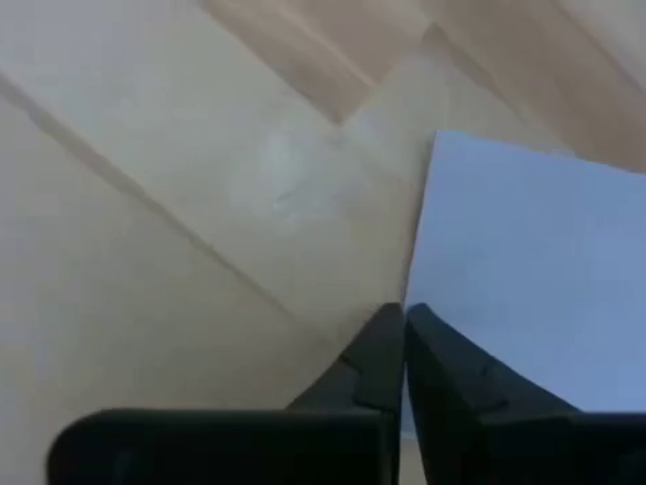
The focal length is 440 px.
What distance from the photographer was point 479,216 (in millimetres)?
97

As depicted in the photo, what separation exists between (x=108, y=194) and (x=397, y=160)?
57mm

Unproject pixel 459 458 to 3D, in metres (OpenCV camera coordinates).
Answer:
(0.020, 0.032, 0.062)

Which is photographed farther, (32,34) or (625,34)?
(625,34)

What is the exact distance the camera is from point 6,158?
0.080 metres

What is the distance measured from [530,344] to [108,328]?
0.290ft

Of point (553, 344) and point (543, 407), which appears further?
point (553, 344)

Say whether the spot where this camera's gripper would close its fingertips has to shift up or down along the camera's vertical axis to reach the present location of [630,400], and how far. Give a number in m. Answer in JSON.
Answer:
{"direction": "down", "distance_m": 0.020}

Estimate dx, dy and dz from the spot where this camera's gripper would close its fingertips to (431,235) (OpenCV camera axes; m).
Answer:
(0.004, -0.021, -0.013)

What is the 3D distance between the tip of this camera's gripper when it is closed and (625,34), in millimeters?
97

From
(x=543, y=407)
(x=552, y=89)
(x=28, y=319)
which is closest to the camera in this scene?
(x=543, y=407)

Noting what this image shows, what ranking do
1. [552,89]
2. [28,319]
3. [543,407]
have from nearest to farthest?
1. [543,407]
2. [28,319]
3. [552,89]

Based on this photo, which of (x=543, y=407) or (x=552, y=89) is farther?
(x=552, y=89)

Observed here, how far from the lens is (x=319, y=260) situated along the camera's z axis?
89 mm

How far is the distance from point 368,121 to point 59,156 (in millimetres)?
59

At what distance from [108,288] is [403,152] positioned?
6.4 centimetres

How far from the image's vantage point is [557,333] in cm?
9.8

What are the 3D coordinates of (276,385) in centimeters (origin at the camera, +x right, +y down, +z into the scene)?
(-0.9, 2.8, 8.5)

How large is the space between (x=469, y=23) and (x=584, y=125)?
3.9 centimetres

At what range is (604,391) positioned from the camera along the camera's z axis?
0.328 feet

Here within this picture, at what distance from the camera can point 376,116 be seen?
0.094m

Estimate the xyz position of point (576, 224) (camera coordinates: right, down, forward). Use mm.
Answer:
(62, -4, 101)

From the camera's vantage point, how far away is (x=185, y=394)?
0.270 feet

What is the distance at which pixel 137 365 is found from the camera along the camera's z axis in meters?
0.081

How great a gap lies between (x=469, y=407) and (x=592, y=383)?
6.2 cm

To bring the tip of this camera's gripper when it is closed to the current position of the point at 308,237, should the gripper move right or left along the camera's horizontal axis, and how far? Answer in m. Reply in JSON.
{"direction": "left", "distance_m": 0.023}

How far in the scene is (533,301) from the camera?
98 millimetres
